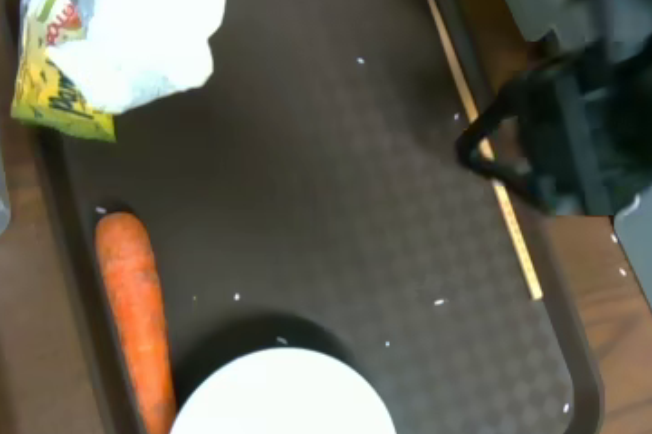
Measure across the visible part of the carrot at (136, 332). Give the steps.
Real size ≈ 2.5 cm
Opposite edges: (117, 336), (165, 327)
Size in pixels = √((165 − 117)² + (336 − 327)²) = 49 px
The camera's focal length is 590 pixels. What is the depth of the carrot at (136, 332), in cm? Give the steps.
Distance from the camera = focal length × real size ÷ size in pixels = 590 × 2.5 ÷ 49 = 30.1 cm
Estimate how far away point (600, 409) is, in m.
0.40
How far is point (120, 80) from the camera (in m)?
0.34
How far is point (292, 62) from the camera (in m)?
0.40
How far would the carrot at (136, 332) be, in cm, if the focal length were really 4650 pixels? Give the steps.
Distance from the camera = focal length × real size ÷ size in pixels = 4650 × 2.5 ÷ 49 = 237.2 cm
